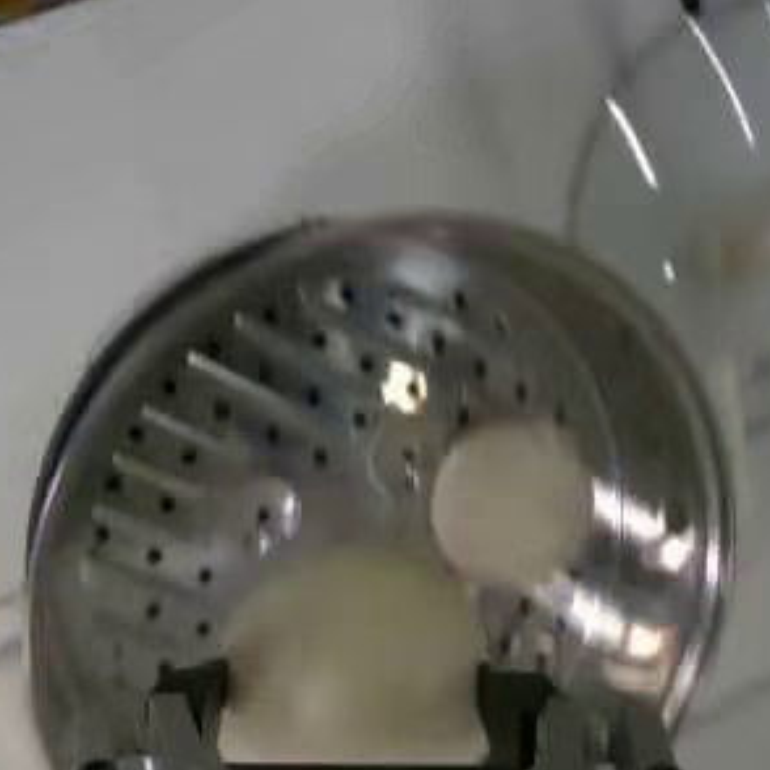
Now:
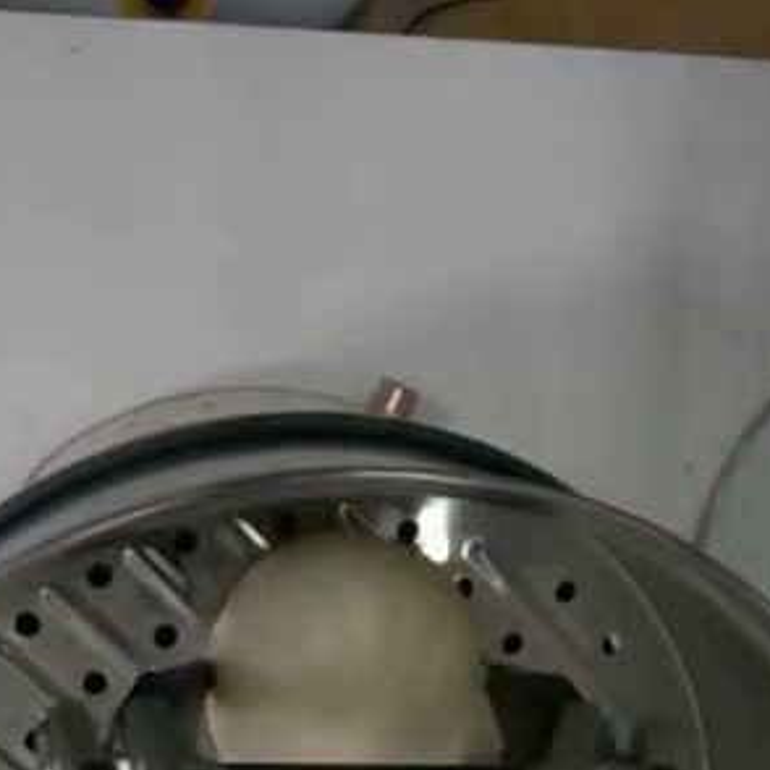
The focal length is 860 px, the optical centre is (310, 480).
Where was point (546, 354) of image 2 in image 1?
[408, 157]
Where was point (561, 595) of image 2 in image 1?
[459, 304]
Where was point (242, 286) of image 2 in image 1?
[173, 186]
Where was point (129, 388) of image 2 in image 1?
[122, 289]
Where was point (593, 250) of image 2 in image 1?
[415, 66]
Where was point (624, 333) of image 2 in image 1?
[460, 121]
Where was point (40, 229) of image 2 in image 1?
[17, 195]
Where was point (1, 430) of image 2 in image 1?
[45, 351]
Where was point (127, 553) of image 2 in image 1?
[183, 362]
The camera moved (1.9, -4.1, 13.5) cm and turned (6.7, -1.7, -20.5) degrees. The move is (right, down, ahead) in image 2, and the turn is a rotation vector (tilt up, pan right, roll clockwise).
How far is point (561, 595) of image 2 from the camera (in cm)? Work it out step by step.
Match in image 1: (459, 304)
Lens distortion: small
Corrected for the turn = (459, 304) rotated by (-6.7, 1.7, 20.5) degrees = (517, 471)
Parallax in y = 471 - 595 = -124 px
Pixels from centre = 471 - 480 = -9 px
Depth = (focal length × move down - pixels from centre × move ahead) / parallax = (860 × (-4.1) - (-9) × 13.5) / (-124) = (-3526 - (-121.5)) / (-124) = -3404.5 / (-124) = 27.5 cm
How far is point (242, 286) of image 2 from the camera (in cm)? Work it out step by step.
Match in image 1: (173, 186)
Lens distortion: small
Corrected for the turn = (173, 186) rotated by (-6.7, 1.7, 20.5) degrees = (293, 270)
Parallax in x = 293 - 242 = 51 px
Pixels from centre = 293 - 310 = -17 px
Depth = (focal length × move right - pixels from centre × move ahead) / parallax = (860 × 1.9 - (-17) × 13.5) / 51 = (1634 - (-229.5)) / 51 = 1863.5 / 51 = 36.5 cm
